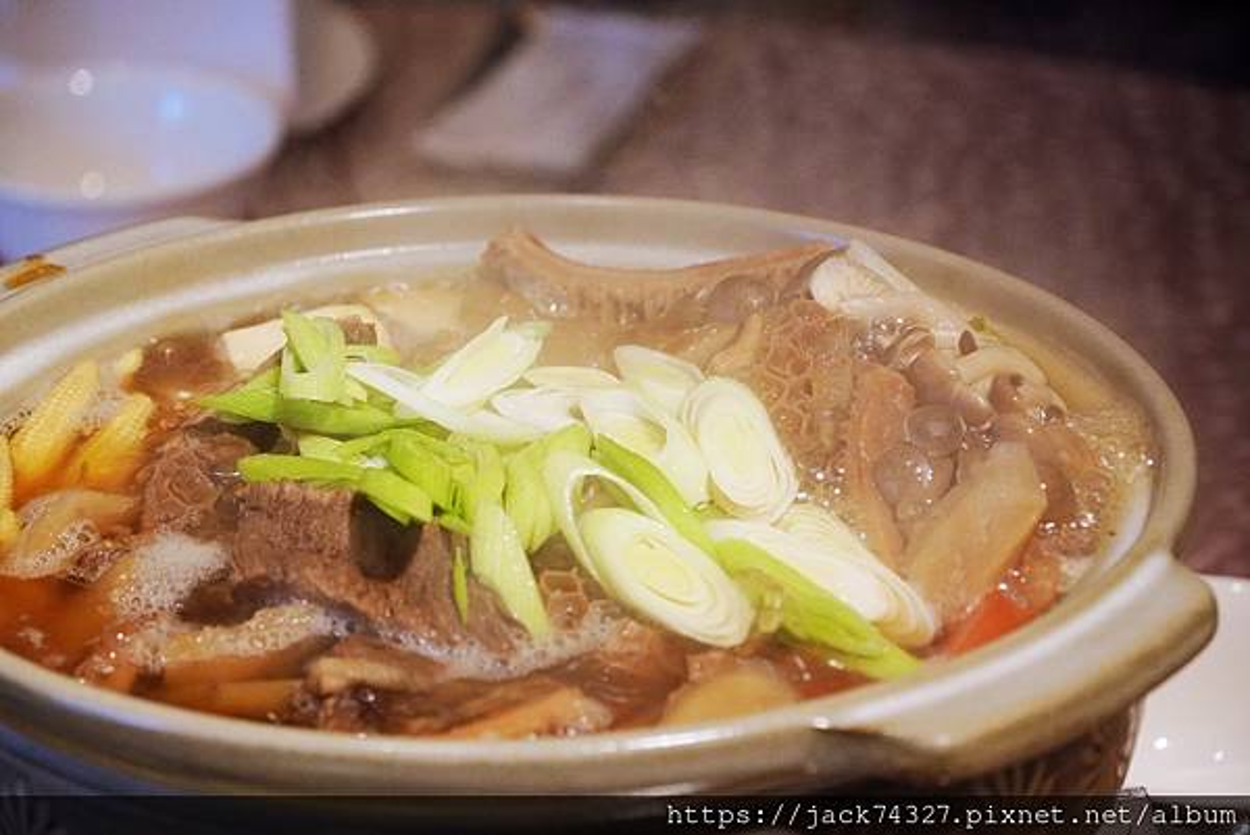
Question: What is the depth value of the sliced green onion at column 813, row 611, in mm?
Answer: Roughly 395 millimeters.

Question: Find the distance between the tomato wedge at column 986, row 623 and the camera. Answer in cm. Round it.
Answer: Roughly 40 centimeters.

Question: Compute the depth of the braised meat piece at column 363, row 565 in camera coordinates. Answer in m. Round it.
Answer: Roughly 0.41 meters.

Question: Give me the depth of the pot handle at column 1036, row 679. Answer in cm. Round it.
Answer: Roughly 36 centimeters.

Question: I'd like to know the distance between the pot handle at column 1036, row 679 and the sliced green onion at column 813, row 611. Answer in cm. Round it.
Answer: Roughly 5 centimeters.

